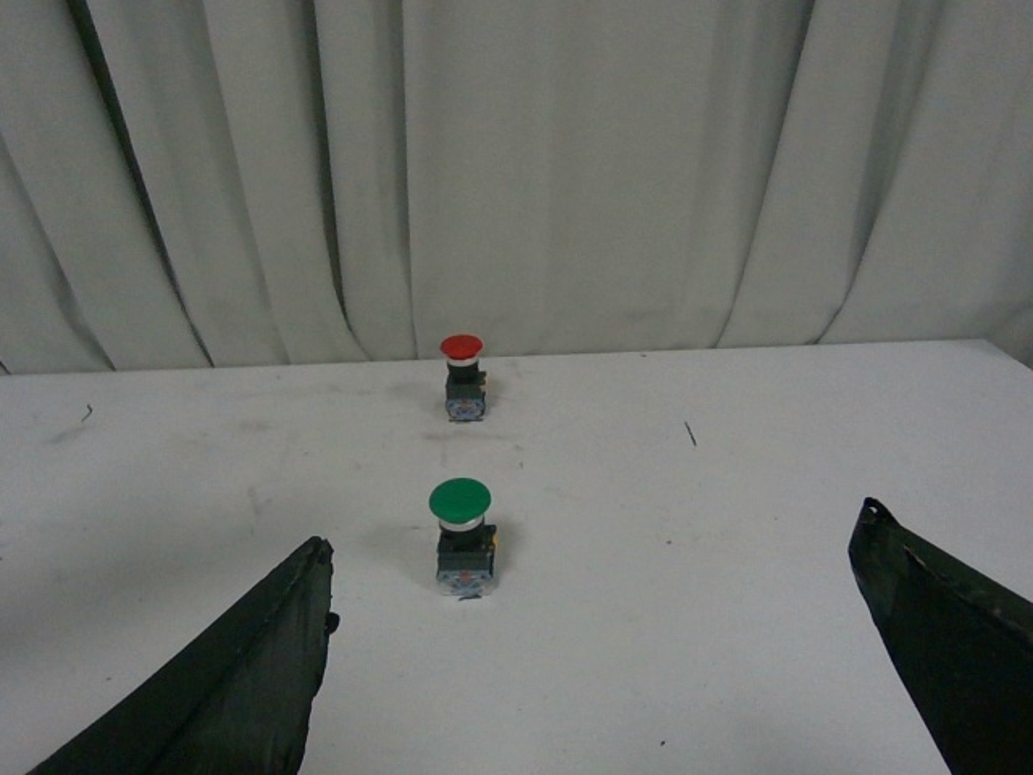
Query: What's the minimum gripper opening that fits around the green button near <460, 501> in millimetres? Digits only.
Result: 36
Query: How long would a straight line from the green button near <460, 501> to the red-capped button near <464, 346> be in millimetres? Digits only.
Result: 213
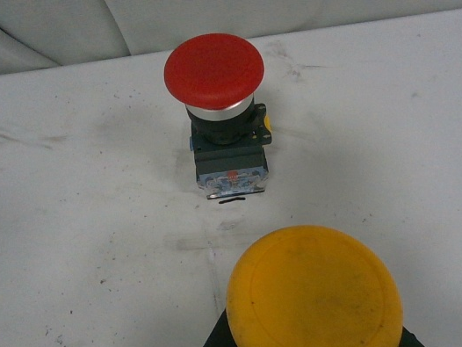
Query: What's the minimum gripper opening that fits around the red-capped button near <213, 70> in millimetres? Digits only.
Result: 37
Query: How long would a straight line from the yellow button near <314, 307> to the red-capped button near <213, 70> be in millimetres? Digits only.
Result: 99
